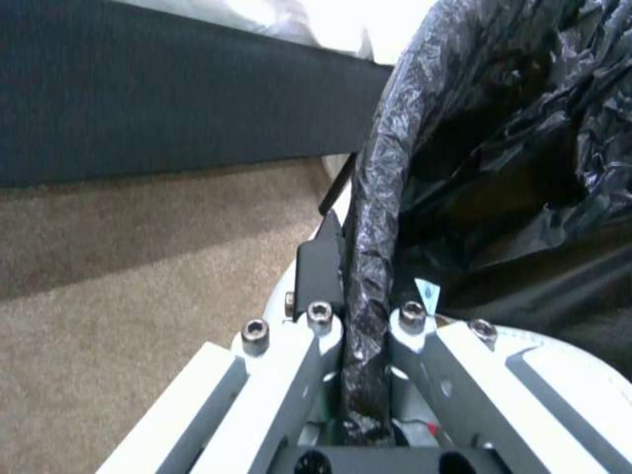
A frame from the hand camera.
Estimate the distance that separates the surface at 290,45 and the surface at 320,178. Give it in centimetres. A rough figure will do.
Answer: 49 centimetres
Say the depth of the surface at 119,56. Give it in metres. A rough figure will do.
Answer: 0.27 metres
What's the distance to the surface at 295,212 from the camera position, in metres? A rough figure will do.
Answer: 0.75 metres
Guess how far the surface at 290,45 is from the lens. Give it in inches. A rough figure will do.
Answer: 14 inches
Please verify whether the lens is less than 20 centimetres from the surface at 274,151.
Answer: no
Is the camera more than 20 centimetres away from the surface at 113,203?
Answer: yes
